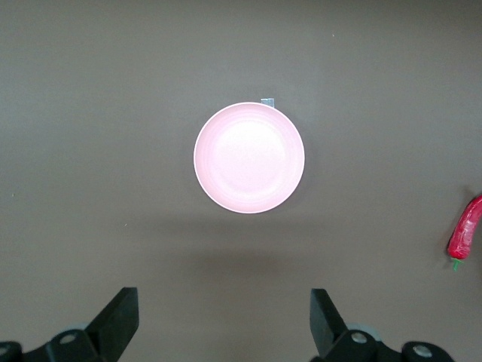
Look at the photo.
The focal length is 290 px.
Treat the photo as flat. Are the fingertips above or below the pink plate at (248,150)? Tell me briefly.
In the photo, the fingertips are below the pink plate at (248,150).

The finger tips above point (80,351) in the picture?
Yes.

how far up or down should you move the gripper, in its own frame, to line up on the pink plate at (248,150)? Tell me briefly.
Move 0.091 m up.

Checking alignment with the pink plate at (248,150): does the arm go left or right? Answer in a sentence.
Relative to the gripper, the pink plate at (248,150) is on the right.

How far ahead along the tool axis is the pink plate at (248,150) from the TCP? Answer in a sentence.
Depth-wise, along the approach, the pink plate at (248,150) lies in front of the fingers by 0.382 m.

